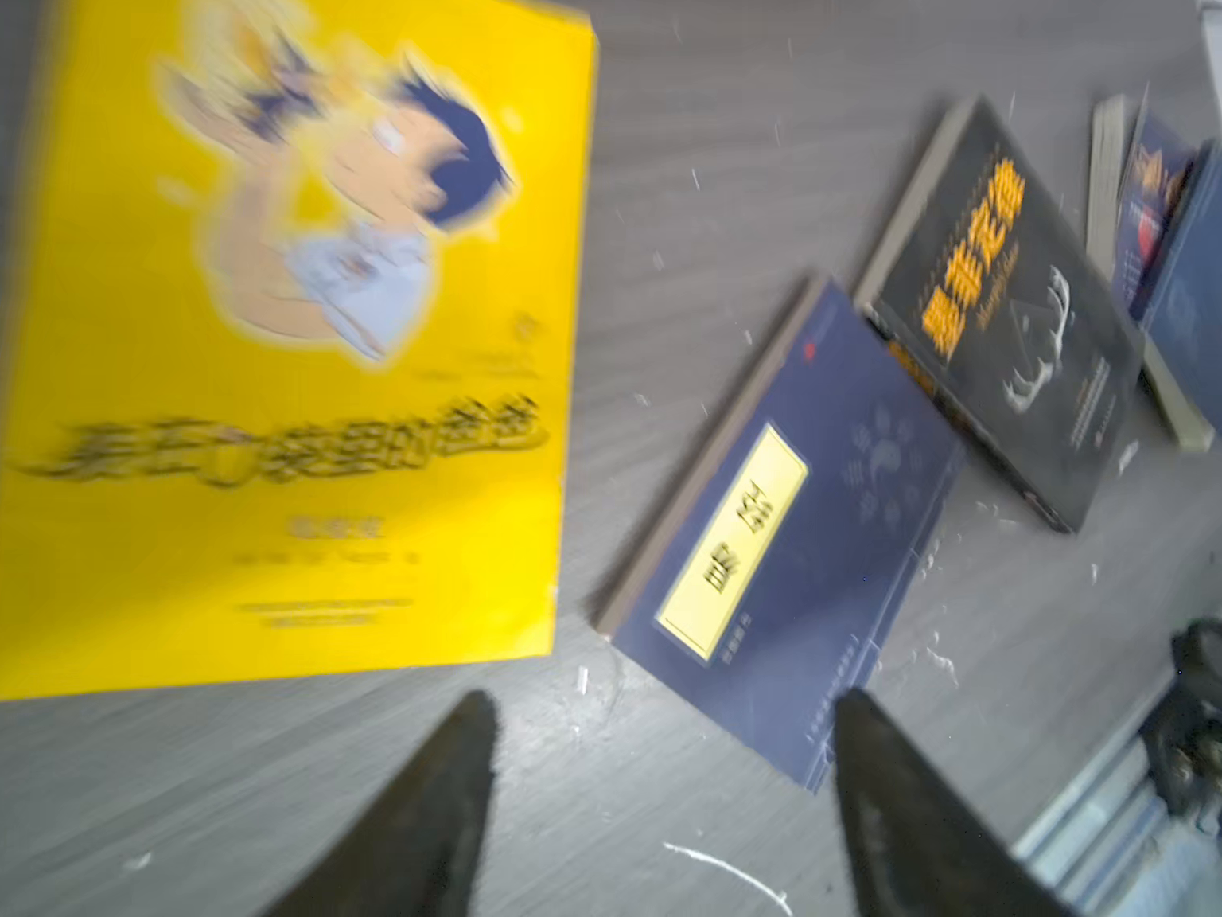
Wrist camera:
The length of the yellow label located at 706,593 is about 9.2 centimeters.
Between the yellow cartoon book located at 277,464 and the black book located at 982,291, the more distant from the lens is the black book.
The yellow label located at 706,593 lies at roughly 21.8 centimeters from the camera.
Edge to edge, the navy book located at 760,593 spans 18.4 centimeters.
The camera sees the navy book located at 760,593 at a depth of 23.3 centimeters.
